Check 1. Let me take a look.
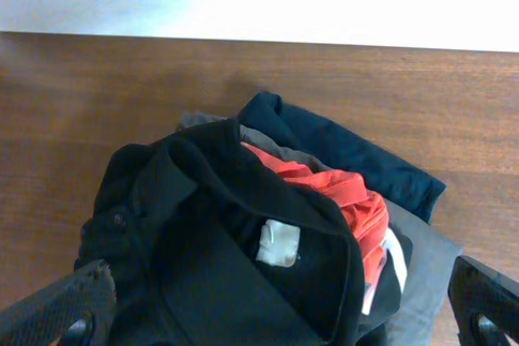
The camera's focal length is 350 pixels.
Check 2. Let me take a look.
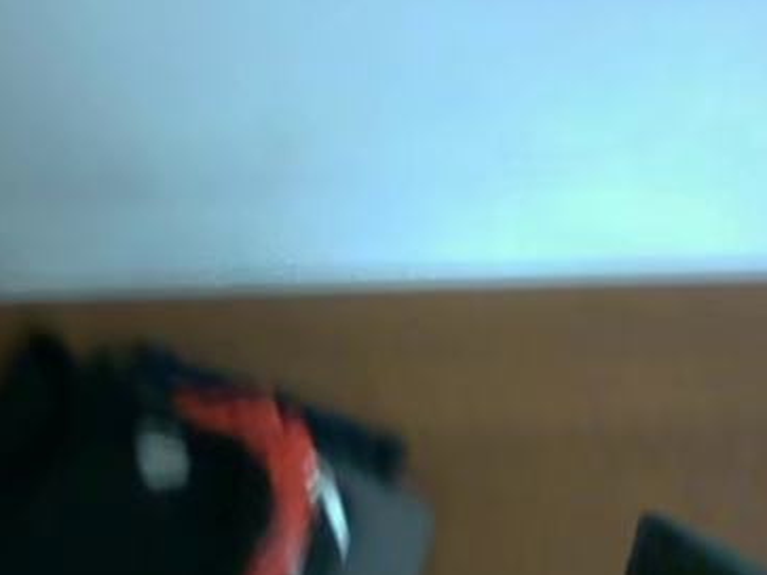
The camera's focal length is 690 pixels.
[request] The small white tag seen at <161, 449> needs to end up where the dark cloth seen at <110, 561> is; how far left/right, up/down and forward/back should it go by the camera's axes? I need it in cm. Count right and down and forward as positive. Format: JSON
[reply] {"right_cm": -1.8, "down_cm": 4.8, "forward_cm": -3.3}
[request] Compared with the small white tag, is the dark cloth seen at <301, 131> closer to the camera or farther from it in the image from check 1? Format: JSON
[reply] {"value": "farther"}
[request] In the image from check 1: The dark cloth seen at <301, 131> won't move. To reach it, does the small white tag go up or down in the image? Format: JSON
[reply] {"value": "up"}
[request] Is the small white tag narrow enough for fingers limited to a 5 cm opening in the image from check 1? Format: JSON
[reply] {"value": true}
